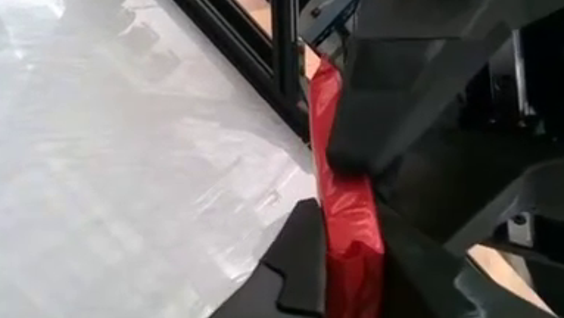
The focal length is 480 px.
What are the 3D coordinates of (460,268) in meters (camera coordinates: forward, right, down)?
(0.075, 0.028, 0.017)

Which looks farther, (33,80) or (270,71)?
(270,71)

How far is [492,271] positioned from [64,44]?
0.527 metres

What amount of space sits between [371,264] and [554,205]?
3.52 inches

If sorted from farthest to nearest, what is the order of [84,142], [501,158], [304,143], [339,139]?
[304,143]
[84,142]
[501,158]
[339,139]

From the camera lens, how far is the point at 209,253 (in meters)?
0.311

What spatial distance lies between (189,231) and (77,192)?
0.072m

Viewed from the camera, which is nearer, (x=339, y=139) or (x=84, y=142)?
(x=339, y=139)

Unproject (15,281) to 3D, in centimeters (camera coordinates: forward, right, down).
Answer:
(22.5, -12.3, 5.7)

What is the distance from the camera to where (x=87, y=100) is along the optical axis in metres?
0.323

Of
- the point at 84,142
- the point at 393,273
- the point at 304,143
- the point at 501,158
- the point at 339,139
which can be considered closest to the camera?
the point at 393,273

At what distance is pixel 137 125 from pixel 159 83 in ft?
0.198

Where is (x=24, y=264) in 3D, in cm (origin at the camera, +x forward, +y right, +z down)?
(23.2, -12.3, 5.0)

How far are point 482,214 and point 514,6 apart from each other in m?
0.053

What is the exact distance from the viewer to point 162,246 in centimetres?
29.0

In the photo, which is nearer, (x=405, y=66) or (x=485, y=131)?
(x=405, y=66)

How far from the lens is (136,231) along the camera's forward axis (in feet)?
0.933

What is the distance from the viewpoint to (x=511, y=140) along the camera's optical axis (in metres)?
0.147

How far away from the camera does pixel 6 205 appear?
24.4cm

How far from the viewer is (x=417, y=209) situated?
0.129 metres

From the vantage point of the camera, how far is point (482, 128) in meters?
0.156

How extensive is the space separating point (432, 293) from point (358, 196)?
0.030 meters

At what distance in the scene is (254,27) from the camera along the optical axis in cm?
51.5
